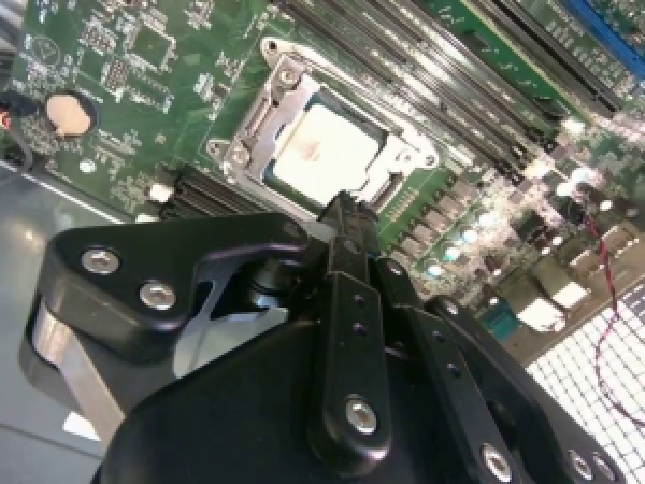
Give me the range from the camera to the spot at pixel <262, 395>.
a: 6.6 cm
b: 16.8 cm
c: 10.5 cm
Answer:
a
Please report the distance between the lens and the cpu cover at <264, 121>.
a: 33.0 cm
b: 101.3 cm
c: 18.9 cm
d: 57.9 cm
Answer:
c
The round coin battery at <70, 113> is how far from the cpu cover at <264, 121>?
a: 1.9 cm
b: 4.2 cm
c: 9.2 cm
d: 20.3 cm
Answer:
c
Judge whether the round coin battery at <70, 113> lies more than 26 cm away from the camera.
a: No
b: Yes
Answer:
a
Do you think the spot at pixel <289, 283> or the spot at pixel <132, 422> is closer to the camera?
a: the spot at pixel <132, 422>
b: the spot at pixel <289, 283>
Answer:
a
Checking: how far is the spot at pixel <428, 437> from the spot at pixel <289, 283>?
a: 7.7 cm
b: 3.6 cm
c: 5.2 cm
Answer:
c
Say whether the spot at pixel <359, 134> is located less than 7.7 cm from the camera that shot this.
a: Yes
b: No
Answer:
b
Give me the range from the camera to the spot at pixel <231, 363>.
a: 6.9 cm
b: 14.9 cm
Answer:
a
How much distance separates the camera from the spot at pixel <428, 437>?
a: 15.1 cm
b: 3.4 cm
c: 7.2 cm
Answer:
c
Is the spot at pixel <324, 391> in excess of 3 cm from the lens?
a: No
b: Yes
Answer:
b
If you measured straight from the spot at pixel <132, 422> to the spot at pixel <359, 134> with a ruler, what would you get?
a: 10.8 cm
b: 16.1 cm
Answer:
b
